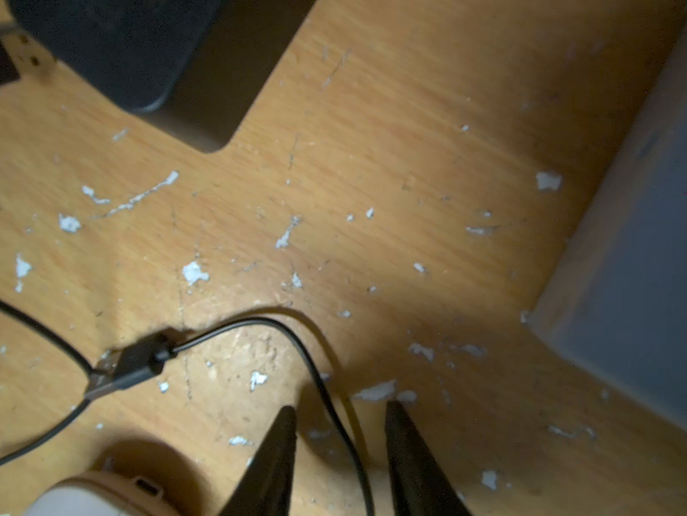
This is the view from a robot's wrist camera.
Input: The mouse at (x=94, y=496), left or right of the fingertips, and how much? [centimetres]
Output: Left 8.1 cm
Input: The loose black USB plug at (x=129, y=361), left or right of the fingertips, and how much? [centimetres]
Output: Left 7.5 cm
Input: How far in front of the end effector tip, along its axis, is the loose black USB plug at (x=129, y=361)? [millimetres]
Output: 11 mm
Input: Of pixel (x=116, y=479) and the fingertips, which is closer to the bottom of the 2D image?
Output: Pixel (x=116, y=479)
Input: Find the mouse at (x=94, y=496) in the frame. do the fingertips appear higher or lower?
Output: Higher
